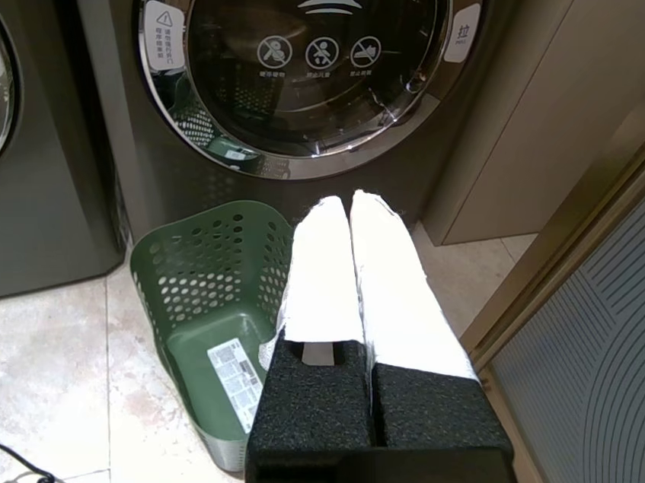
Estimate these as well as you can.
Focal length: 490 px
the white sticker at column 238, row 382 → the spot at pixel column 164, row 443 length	17.3 centimetres.
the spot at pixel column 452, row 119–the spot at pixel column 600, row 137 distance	33.1 centimetres.
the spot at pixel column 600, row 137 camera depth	101.0 centimetres.
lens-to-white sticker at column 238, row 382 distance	96.8 centimetres.
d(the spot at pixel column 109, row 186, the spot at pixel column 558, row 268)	77.8 centimetres.
